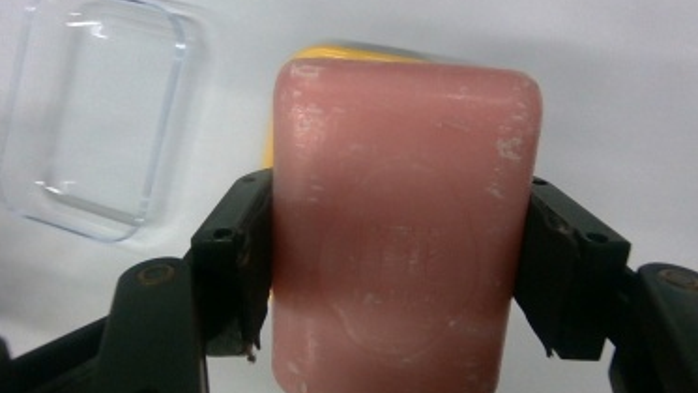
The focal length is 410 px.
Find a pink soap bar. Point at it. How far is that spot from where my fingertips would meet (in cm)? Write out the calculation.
Where the fingertips would meet: at (379, 205), depth ≈ 11.2 cm
Pink soap bar: at (405, 137), depth ≈ 6.5 cm
Forward = object depth − fingertip depth = 6.5 − 11.2 = -4.7 cm
Right of the fingertips ≈ 0.0 cm
Down from the fingertips ≈ -1.4 cm
Total distance = √(forward² + right² + down²) = √((-4.7)² + 0.0² + (-1.4)²) = 4.9 cm
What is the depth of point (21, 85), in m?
0.260
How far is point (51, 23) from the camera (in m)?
0.255
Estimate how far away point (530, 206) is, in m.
0.074
